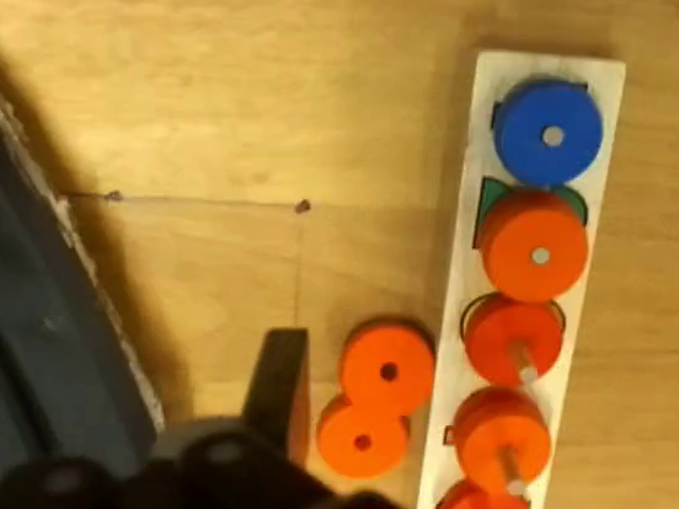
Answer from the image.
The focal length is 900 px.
lens-to-surface at (117, 4) distance ... 0.31 metres
range to the surface at (134, 459) ... 0.31 metres
depth of the surface at (139, 460) ... 0.31 metres
range to the surface at (675, 116) ... 0.33 metres
the surface at (320, 301) distance from lens ... 0.35 metres
the surface at (458, 167) range from camera ... 0.33 metres
